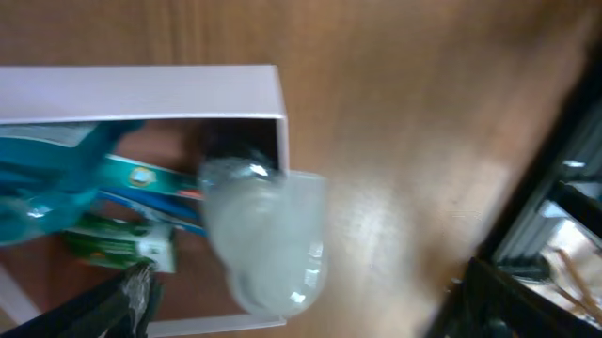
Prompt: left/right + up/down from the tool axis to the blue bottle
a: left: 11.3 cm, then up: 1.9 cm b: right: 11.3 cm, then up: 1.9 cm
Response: a

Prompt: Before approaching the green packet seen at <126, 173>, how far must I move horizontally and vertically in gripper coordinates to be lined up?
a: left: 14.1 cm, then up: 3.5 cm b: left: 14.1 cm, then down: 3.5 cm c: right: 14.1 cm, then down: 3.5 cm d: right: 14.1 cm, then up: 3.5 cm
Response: b

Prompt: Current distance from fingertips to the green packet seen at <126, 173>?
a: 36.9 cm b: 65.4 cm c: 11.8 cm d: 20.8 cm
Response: d

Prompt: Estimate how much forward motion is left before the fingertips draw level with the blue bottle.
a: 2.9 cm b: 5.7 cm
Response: b

